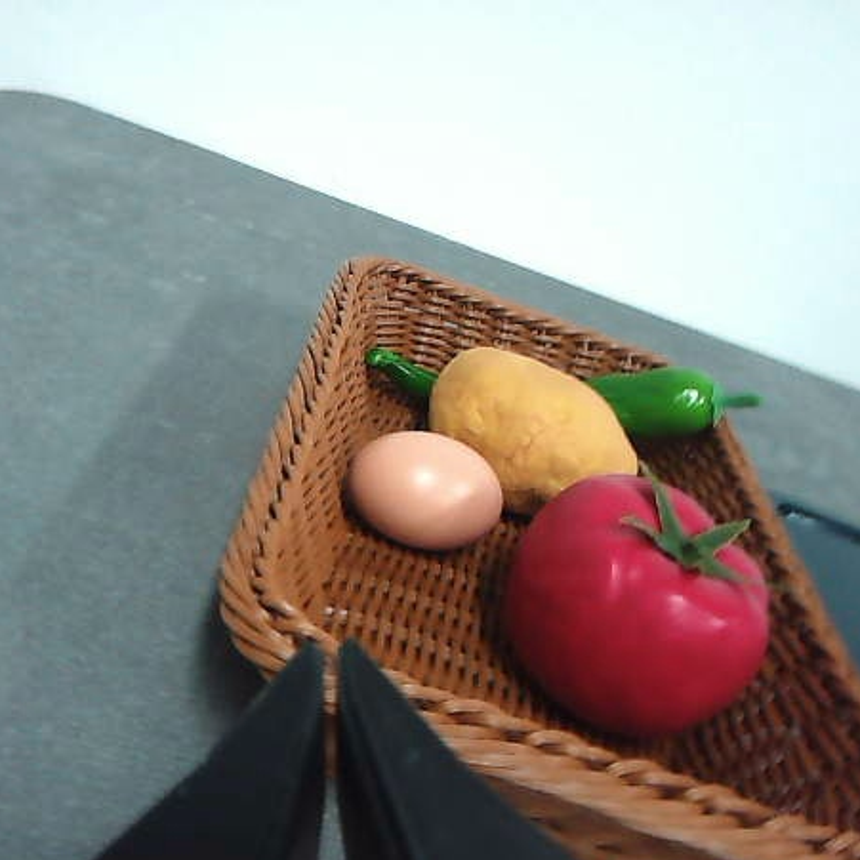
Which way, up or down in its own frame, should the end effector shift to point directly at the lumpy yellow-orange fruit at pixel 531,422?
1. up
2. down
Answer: 2
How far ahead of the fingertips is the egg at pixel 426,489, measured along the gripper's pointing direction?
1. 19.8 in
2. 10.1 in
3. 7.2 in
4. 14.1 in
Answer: 3
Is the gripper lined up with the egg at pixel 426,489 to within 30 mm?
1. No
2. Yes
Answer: 1
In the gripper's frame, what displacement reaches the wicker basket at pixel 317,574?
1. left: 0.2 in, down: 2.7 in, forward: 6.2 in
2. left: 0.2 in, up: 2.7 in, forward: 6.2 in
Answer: 1
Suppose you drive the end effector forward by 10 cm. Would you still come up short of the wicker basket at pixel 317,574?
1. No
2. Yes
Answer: 2
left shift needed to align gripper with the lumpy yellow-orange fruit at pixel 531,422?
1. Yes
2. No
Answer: 2
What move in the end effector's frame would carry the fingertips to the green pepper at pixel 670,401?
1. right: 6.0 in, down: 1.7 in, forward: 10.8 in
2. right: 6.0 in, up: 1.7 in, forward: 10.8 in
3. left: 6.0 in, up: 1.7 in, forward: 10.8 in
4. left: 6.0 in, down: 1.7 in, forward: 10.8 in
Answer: 1
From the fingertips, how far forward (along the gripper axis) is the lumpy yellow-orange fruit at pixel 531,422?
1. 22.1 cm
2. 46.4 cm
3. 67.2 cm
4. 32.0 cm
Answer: 1
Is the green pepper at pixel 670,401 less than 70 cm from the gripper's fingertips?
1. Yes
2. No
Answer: 1
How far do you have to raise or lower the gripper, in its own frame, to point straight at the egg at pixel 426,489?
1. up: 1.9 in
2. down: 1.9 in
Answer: 2
